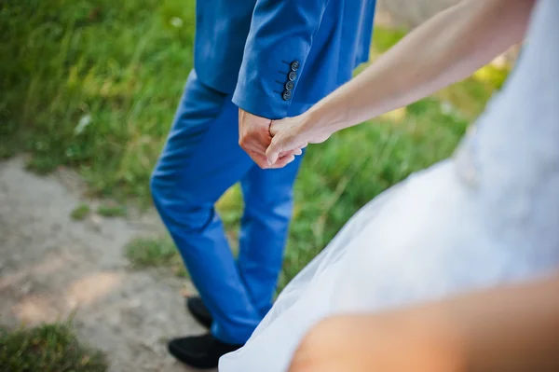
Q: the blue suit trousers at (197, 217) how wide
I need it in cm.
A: It's about 33.3 cm across.
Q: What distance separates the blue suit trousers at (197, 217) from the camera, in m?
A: Around 2.041 m.
